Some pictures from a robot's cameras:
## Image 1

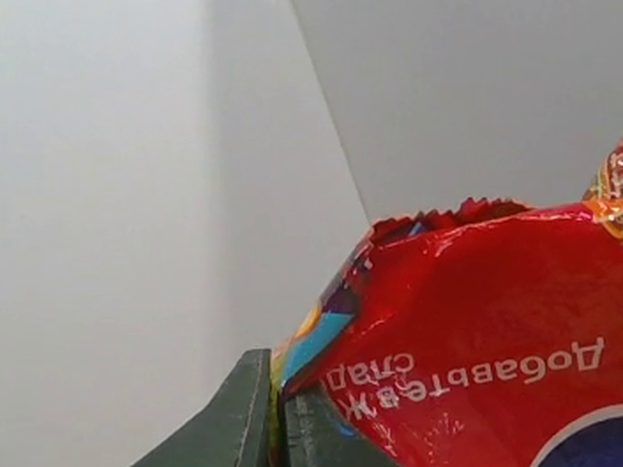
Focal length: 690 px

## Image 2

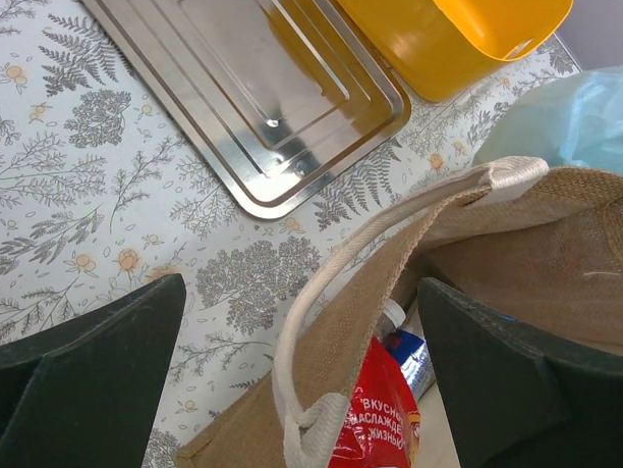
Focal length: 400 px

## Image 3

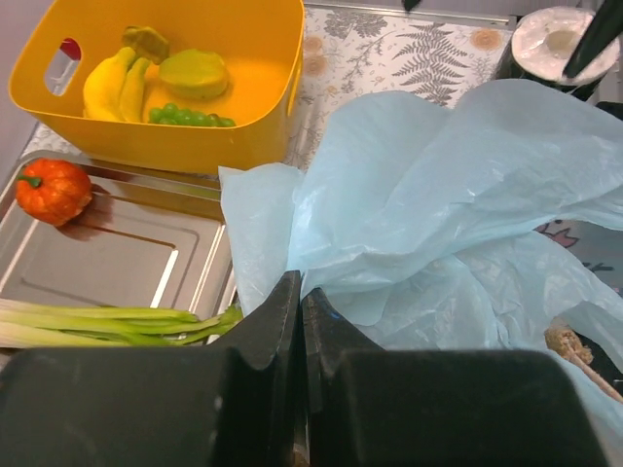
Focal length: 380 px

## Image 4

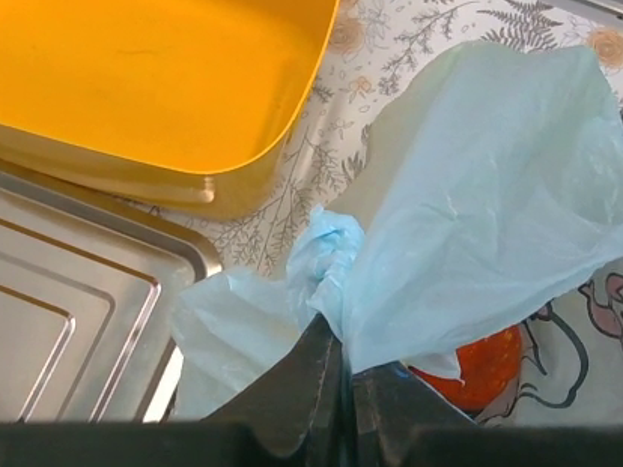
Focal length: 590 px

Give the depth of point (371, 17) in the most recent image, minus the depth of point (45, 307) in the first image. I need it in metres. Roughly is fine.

0.20 m

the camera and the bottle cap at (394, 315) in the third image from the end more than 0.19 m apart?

Yep

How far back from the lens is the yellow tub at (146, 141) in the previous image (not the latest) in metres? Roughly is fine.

0.40 m

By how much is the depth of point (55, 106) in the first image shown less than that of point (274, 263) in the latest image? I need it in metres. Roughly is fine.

0.11 m

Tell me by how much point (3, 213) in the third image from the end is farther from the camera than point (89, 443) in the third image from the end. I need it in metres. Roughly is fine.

0.26 m

